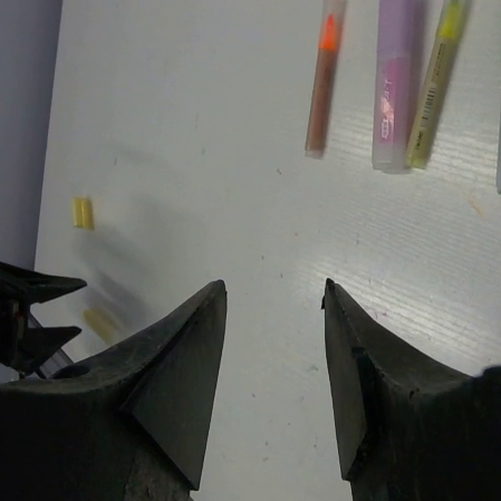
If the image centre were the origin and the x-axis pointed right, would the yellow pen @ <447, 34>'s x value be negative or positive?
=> positive
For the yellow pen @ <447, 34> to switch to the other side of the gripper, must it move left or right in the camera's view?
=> left
